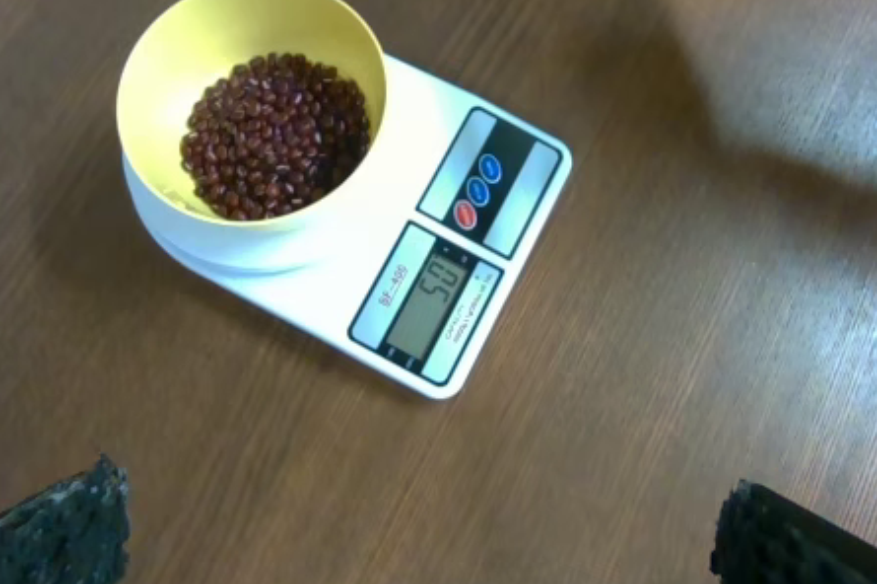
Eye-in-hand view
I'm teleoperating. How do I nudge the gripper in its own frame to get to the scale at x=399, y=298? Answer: Left: 1.7 cm, then down: 7.4 cm, then forward: 21.5 cm.
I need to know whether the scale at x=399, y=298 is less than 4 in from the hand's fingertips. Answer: No.
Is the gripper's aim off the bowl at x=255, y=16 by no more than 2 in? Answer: No.
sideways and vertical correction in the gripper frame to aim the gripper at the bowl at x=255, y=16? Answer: Left: 8.5 cm, then up: 5.4 cm.
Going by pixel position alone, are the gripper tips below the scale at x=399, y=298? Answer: Yes.
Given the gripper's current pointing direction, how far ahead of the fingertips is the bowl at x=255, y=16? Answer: 26.2 cm.
